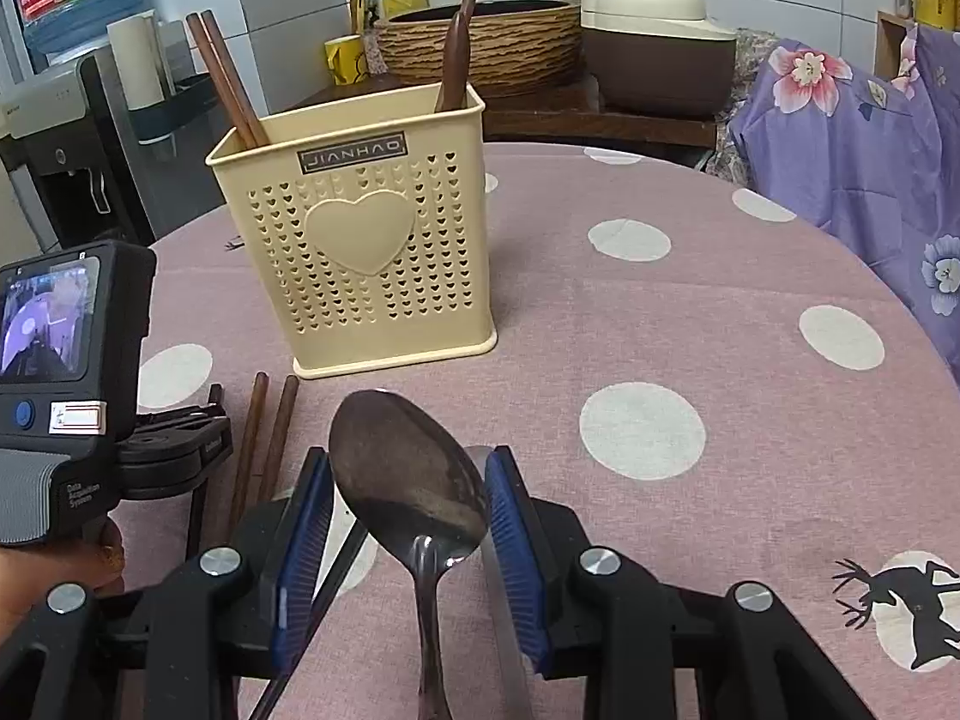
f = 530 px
Relative to where the utensil basket near [359, 216] is, is the woven basin near [526, 46] farther from the lens or closer to it?
Answer: farther
Pretend the robot grabs the utensil basket near [359, 216] and brings it to the woven basin near [526, 46]. Does the gripper carry it left or right in the frame?
Answer: right
Is the 20 cm finger gap wide enough to fit the utensil basket near [359, 216]? Answer yes or no.
Answer: yes
Image-space vertical direction needed to move the woven basin near [526, 46] onto the utensil basket near [359, 216]: up or down?
Answer: down
